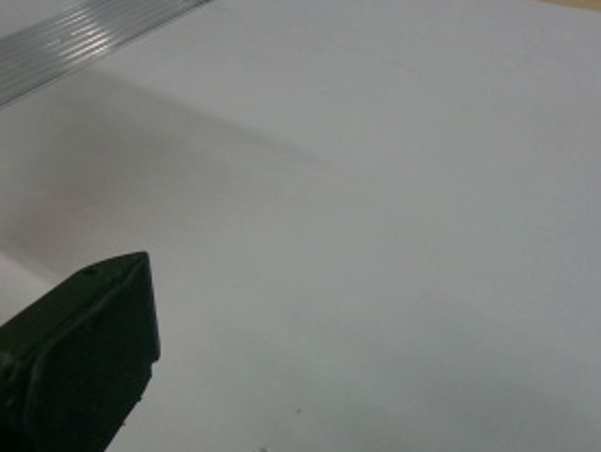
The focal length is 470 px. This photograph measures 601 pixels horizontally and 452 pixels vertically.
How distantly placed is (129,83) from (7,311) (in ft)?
0.590

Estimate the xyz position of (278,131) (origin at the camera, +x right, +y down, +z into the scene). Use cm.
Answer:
(-1.2, -5.5, 27.9)

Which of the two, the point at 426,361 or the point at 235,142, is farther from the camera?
the point at 235,142

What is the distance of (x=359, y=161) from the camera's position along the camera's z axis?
25.3cm

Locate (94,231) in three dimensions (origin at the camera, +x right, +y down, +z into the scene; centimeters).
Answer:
(-10.0, 0.3, 24.1)

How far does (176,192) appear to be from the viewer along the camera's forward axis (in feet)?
0.830

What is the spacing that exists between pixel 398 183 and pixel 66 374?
0.195 m

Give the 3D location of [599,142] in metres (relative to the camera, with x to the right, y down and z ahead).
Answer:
(0.161, -0.045, 0.240)

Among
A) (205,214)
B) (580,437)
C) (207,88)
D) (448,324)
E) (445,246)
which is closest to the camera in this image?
(580,437)

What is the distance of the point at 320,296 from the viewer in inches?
7.79

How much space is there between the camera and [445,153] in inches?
9.79

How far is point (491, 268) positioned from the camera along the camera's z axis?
0.196 meters

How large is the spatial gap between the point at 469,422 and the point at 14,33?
439 millimetres

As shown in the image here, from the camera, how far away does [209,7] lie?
405mm

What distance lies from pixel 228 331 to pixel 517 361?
0.368ft

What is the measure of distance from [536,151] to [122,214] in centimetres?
21.7

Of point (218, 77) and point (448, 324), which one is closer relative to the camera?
point (448, 324)

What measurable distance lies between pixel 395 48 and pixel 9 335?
0.315m

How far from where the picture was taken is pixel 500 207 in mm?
218

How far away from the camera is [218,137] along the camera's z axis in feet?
0.922

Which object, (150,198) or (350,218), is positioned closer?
(350,218)

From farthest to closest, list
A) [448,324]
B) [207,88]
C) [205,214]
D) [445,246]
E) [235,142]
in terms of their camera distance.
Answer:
[207,88], [235,142], [205,214], [445,246], [448,324]

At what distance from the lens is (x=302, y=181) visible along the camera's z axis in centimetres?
24.7
